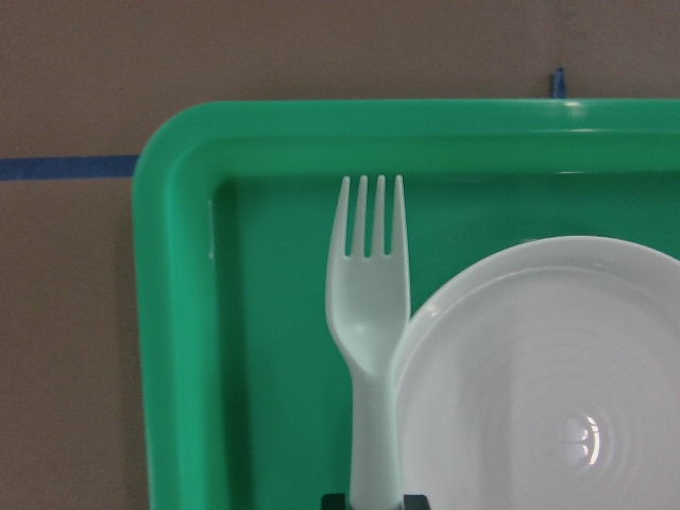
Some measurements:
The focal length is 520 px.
lens-to-slim whitish translucent plastic fork near (368,318) distance (inches)	6.5
point (663,247) observed depth (inches)	9.1
spatial distance point (663,247) to the slim whitish translucent plastic fork near (368,318) (inches)	5.8
